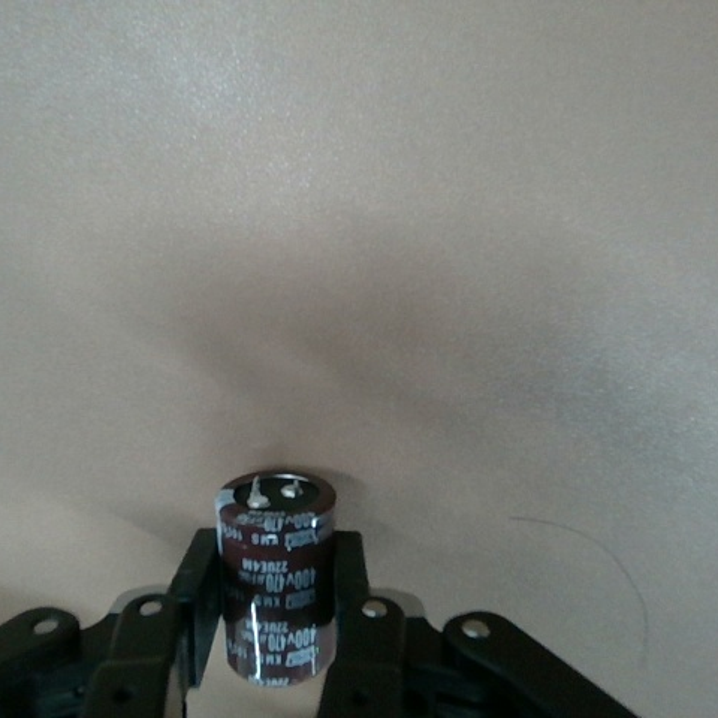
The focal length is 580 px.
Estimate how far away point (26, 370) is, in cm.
16.4
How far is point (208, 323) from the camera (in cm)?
15.9
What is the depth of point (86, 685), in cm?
10.5
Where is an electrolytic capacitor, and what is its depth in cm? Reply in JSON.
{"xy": [274, 573], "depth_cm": 13.4}
